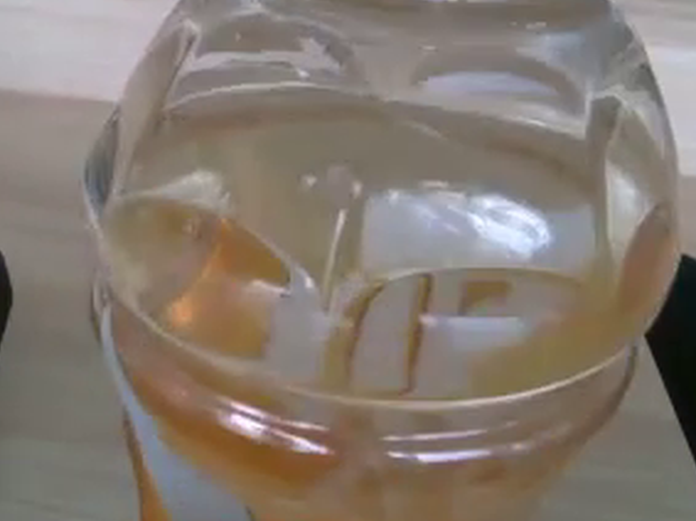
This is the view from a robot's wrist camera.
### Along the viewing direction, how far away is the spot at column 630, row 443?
approx. 31.2 cm

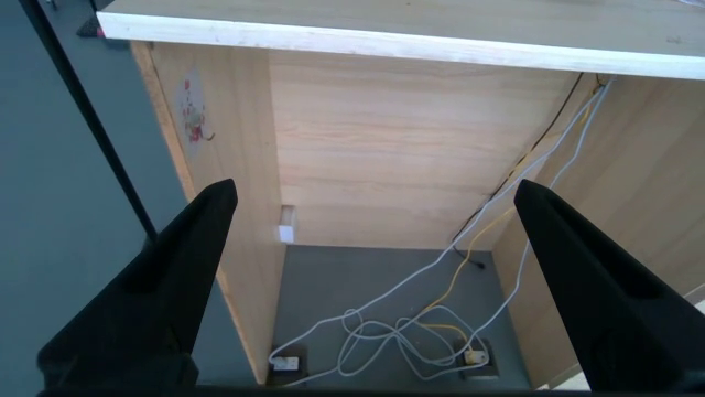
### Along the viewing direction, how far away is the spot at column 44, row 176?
approx. 127.7 cm

